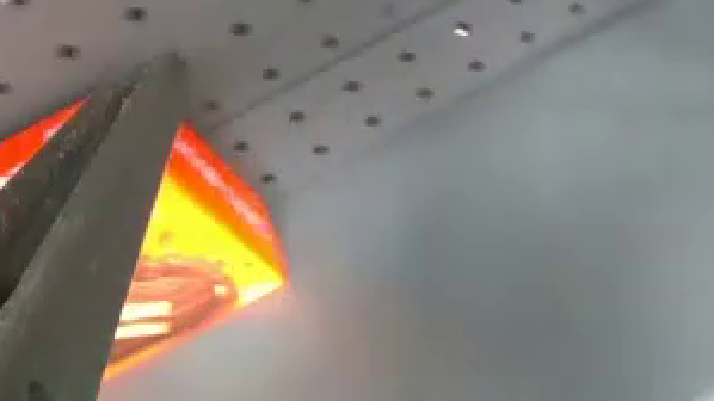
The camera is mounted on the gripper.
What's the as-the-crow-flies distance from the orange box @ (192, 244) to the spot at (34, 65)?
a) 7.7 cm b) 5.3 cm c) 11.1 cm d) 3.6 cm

a)

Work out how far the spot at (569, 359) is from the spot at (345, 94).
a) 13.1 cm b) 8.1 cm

a)

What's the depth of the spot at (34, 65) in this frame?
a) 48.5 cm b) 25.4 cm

b)

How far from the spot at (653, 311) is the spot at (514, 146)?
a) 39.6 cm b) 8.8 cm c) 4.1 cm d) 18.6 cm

b)

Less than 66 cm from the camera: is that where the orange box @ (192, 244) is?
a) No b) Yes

b)

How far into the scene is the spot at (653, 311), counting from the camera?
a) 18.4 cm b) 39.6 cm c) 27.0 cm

c)

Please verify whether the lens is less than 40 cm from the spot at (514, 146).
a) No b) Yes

b)

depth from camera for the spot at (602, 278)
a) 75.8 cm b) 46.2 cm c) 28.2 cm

c)

